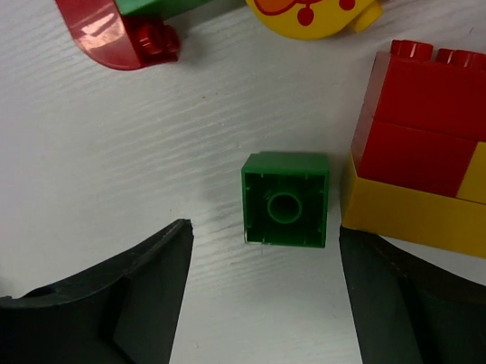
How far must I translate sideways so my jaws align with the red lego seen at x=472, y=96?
right by 5.9 centimetres
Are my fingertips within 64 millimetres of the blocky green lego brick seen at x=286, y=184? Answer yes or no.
yes
